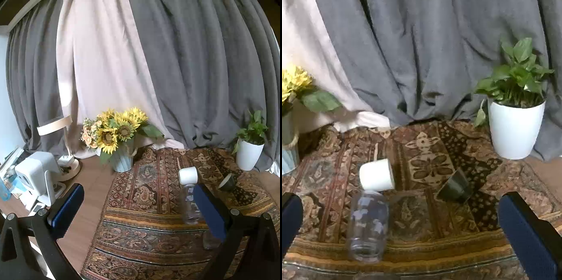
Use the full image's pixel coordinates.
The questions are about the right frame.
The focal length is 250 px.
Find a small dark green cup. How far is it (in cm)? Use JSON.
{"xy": [455, 190], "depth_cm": 44.8}
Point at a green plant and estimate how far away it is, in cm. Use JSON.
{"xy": [516, 129], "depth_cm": 50.8}
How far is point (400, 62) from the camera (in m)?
0.61
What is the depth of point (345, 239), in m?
0.42
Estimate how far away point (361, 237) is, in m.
0.35
